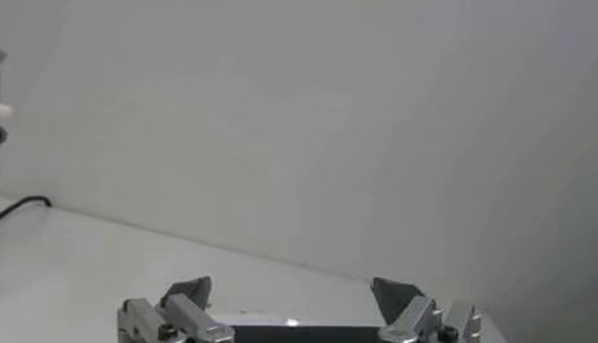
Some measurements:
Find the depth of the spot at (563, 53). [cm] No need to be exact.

50

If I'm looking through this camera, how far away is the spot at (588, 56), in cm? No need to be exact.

50

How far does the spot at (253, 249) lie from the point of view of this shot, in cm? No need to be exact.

59

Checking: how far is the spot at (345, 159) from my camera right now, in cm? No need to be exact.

55

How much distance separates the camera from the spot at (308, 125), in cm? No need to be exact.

55

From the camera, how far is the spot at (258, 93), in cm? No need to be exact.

55

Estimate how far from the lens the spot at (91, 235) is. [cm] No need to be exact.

54

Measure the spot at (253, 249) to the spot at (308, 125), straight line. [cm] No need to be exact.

19

